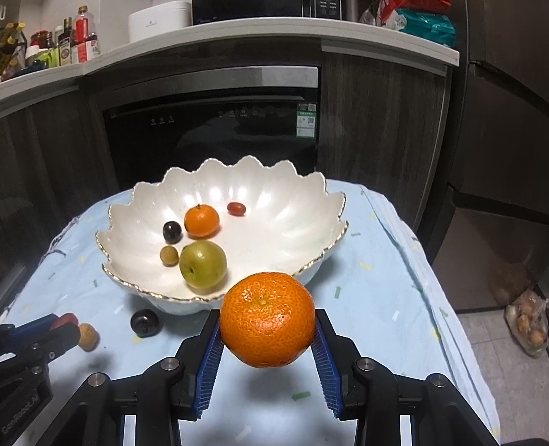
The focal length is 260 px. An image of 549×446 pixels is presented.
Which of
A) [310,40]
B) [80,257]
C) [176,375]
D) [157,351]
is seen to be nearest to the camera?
[176,375]

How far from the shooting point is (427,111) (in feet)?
1.641

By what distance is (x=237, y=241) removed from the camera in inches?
12.48

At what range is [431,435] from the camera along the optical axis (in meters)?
0.041

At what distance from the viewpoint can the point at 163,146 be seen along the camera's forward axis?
615 mm

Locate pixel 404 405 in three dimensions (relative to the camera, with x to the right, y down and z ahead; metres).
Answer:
(0.042, 0.055, 0.057)

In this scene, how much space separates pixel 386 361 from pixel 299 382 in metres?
0.077

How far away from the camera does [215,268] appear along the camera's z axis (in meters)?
0.231

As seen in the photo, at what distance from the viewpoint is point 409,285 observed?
25.0cm

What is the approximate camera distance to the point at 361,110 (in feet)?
1.739

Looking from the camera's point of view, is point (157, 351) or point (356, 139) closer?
point (157, 351)

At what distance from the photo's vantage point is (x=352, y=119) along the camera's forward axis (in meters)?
0.546

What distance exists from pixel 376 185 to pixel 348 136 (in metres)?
0.152

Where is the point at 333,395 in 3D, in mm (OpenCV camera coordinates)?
(19, 54, 65)

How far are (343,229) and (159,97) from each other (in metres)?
0.571

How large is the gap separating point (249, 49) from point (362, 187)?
387 millimetres

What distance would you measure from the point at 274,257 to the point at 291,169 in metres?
0.141

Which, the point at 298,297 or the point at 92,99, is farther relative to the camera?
the point at 92,99

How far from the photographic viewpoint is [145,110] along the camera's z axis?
55.6 cm

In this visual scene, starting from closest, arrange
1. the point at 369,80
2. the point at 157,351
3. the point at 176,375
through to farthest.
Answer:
the point at 176,375, the point at 157,351, the point at 369,80

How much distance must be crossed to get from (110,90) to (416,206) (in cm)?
90.9

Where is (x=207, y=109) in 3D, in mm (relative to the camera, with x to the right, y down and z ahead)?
(-158, -276, 557)

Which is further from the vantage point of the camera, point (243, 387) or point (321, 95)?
point (321, 95)
